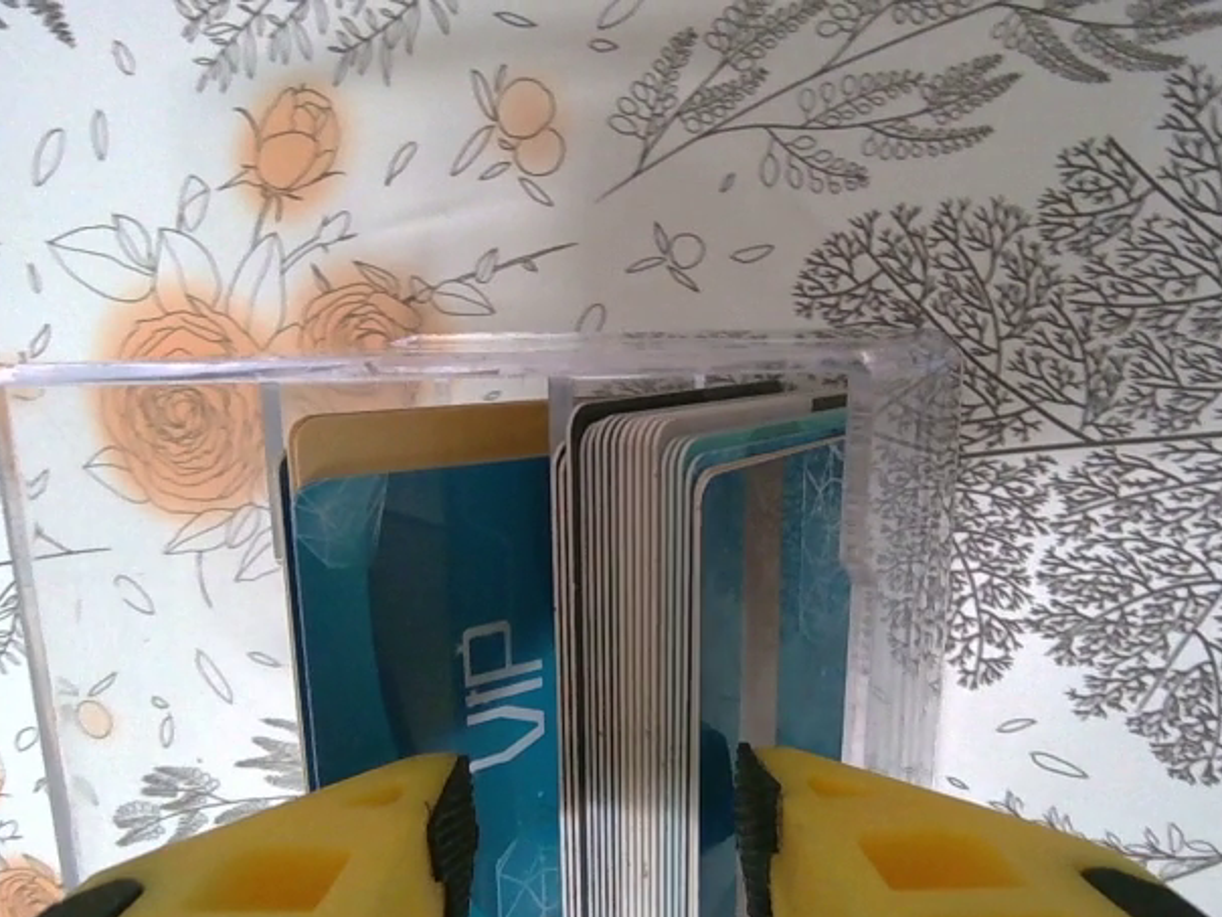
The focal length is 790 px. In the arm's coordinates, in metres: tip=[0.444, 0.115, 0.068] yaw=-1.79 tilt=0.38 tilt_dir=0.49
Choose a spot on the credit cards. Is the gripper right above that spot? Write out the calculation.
Credit cards: pixel (630, 608)
Spot straight below the gripper: (616, 761)
Error right in the image ≈ 0.002 m
Error up in the image ≈ 0.020 m
Image right, in the arm's axes = (cos(yaw), sin(yaw)) = (cos(-1.79), sin(-1.79)) = (-0.217, -0.976)
Image up, in the arm's axes = (-sin(yaw), cos(yaw)) = (0.976, -0.217)
Move = error right * image right + error up * image up = 0.002 * (-0.217, -0.976) + 0.020 * (0.976, -0.217) = (0.019, -0.006) m
Target = tip + move = (0.444, 0.115) + (0.019, -0.006) = (0.463, 0.109) m
Length of the move = sqrt(0.019^2 + (-0.006)^2) = 0.01992 m
Lined up (within 0.02 m)? 0.01992 < 0.02, so yes
